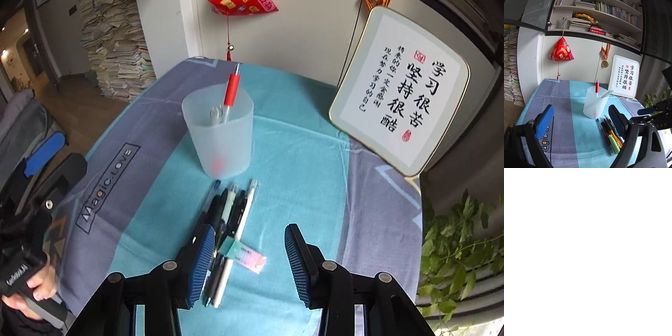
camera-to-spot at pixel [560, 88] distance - 15.6 in
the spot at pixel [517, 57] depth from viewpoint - 18.7 in
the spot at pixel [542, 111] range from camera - 9.1 in
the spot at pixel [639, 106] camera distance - 14.5 in
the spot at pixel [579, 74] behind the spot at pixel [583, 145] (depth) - 22.1 in
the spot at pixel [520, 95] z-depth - 28.0 in
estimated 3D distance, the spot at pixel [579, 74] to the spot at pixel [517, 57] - 24.8 in
